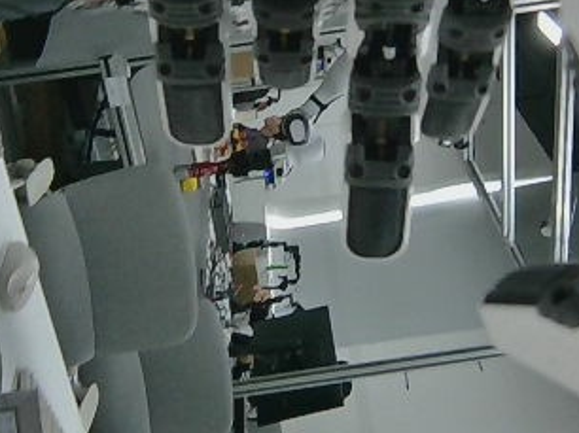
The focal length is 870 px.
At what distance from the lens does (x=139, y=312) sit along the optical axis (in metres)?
2.33

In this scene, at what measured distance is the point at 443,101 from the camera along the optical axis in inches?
8.57

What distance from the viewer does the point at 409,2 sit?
17.9 cm

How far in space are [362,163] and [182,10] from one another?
2.30 inches

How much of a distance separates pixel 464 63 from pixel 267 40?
0.156 ft

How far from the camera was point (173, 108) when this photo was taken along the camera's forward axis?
0.711ft

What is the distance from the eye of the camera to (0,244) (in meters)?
1.27

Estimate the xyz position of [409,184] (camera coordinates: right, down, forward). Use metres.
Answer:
(0.030, -0.008, 0.218)

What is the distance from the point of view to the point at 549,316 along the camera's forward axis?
0.476ft

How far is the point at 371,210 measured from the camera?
220 mm

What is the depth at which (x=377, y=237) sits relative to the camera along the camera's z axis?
0.23 metres

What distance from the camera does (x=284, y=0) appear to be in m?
0.20

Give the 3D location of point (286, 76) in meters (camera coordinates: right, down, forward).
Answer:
(-0.001, -0.035, 0.217)

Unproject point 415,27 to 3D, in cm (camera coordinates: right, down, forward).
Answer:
(2.7, -4.1, 18.5)
